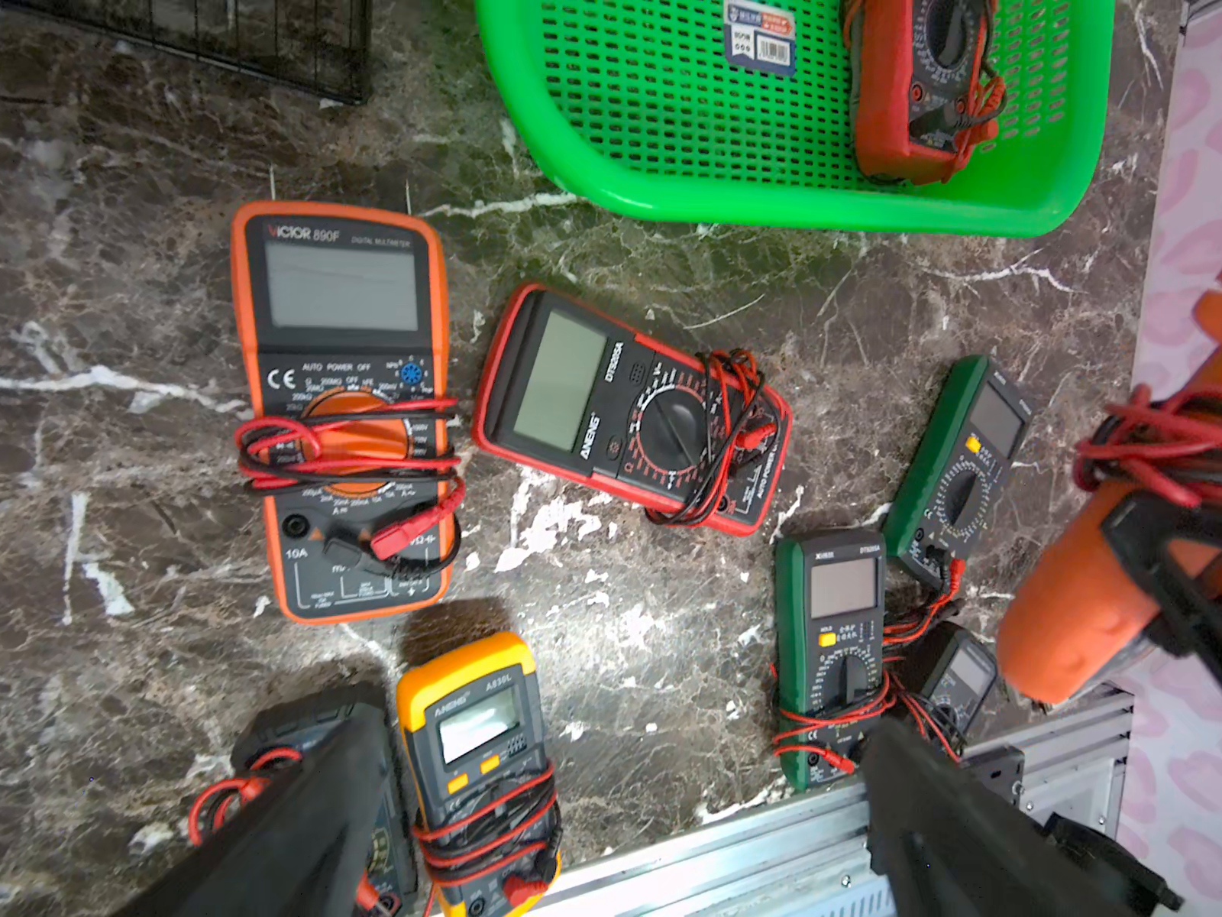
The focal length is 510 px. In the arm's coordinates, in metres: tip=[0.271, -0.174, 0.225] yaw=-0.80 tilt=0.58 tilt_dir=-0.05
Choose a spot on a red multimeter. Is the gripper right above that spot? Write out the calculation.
Red multimeter: pixel (916, 87)
Spot straight below the gripper: (462, 523)
Error right in the image: about 0.254 m
Error up in the image: about 0.236 m
Image right, in the arm's axes = (cos(yaw), sin(yaw)) = (cos(-0.80), sin(-0.80)) = (0.697, -0.717)
Image up, in the arm's axes = (-sin(yaw), cos(yaw)) = (0.717, 0.697)
Move = error right * image right + error up * image up = 0.254 * (0.697, -0.717) + 0.236 * (0.717, 0.697) = (0.346, -0.018) m
Goal = tip + move = (0.271, -0.174) + (0.346, -0.018) = (0.617, -0.192) m
Length of the move = sqrt(0.346^2 + (-0.018)^2) = 0.346 m
Lined up (within 0.02 m)? 0.346 >= 0.02, so no
